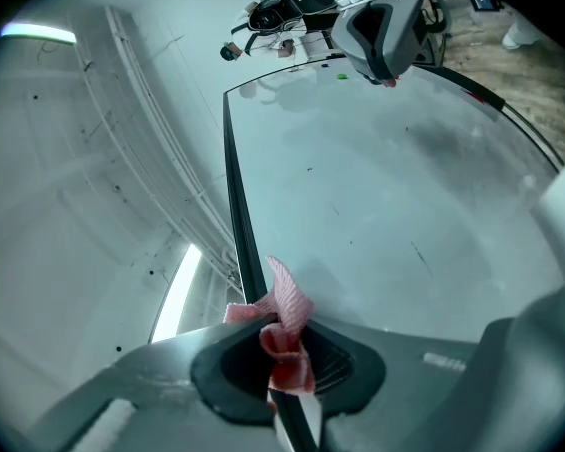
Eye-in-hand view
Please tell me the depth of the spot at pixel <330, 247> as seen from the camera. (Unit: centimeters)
12.4 centimeters
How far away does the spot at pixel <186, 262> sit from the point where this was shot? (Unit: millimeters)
1374 millimeters
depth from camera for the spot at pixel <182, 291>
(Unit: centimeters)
114.7 centimeters
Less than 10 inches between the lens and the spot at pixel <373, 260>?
yes
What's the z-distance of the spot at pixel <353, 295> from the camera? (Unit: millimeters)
107 millimeters
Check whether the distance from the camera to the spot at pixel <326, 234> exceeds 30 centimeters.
no
